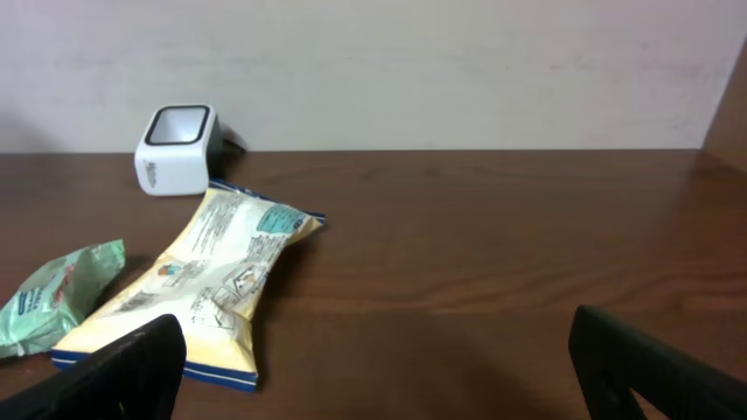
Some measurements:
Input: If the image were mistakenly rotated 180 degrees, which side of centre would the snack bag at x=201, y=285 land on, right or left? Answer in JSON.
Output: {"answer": "right"}
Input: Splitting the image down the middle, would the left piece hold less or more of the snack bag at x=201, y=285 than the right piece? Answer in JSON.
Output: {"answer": "more"}
